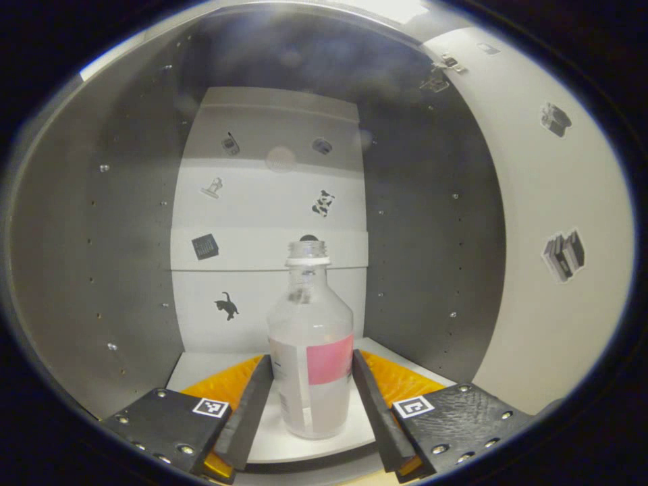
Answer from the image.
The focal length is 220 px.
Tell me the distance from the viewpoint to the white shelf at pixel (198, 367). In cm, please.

24.8

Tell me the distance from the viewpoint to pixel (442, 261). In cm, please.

26.3

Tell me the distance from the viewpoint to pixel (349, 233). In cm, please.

42.6

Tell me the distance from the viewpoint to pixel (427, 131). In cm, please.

26.9

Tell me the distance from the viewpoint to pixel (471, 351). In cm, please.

19.1

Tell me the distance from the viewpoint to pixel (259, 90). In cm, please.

38.3

